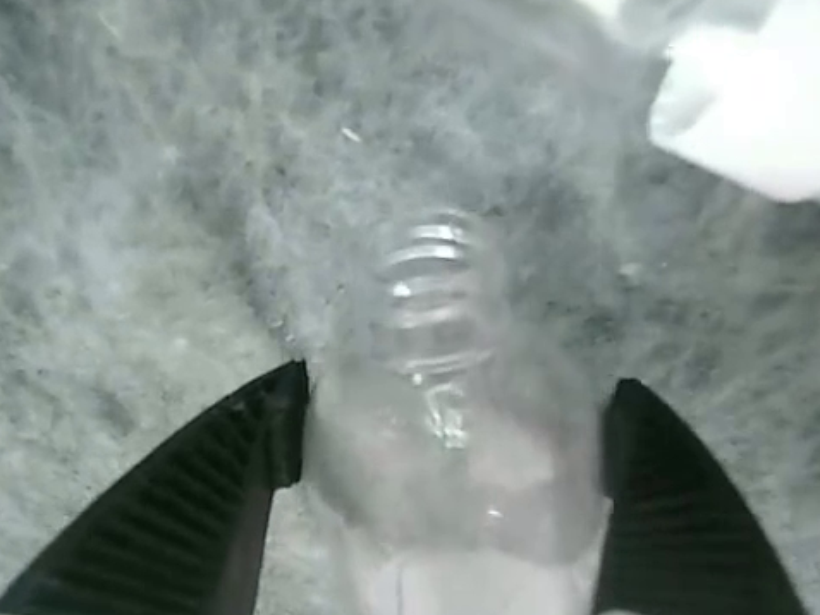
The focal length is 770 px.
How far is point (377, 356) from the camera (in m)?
0.12
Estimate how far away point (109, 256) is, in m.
0.12
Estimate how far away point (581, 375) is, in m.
0.12
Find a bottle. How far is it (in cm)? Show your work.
Location: (452, 459)
Endpoints: (306, 444), (595, 444)
Apparent size = 595 − 306 = 289 px
True size ≈ 4.4 cm
Distance = focal length × true size / apparent size = 770 × 4.4 / 289 = 11.7 cm
